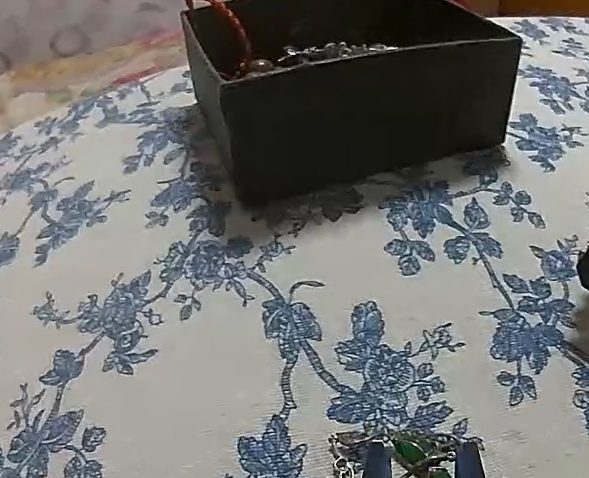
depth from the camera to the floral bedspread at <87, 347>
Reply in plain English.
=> The depth is 17.0 cm.
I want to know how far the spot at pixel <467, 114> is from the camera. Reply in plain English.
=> Around 21.4 cm.
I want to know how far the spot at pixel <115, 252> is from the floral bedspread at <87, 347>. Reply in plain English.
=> ~4.8 cm
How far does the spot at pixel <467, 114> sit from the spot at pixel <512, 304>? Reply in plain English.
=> That's roughly 9.5 cm.
